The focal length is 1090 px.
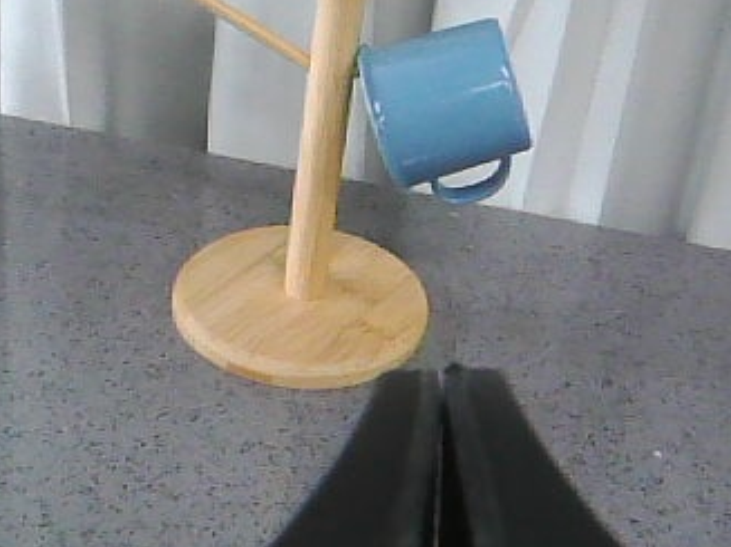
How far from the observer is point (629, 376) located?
564mm

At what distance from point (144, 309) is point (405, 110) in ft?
0.577

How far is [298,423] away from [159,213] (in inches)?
7.53

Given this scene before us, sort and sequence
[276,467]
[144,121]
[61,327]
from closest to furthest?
[276,467] → [61,327] → [144,121]

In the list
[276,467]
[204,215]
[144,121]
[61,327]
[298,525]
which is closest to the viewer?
[298,525]

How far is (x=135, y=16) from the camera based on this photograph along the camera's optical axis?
2.329ft

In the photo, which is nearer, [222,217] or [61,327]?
[61,327]

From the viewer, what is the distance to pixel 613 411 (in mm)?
538

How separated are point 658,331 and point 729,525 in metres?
0.142

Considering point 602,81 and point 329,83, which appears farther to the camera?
point 602,81

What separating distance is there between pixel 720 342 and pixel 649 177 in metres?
0.136

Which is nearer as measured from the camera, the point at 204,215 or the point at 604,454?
the point at 604,454

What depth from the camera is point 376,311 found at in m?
0.566

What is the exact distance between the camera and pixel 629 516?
0.479m

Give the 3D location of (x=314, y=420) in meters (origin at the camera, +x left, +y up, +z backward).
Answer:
(0.023, -0.067, -0.508)

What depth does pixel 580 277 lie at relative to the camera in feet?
2.087

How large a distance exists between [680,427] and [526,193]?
8.26 inches

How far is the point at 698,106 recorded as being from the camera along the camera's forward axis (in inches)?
26.04

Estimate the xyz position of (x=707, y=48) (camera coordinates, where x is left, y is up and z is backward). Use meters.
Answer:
(-0.206, 0.136, -0.640)

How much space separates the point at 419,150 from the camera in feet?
1.611

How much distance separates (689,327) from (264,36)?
287 mm

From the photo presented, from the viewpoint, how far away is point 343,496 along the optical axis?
0.088 m

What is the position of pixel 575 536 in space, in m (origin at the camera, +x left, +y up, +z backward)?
(-0.016, -0.019, -0.082)
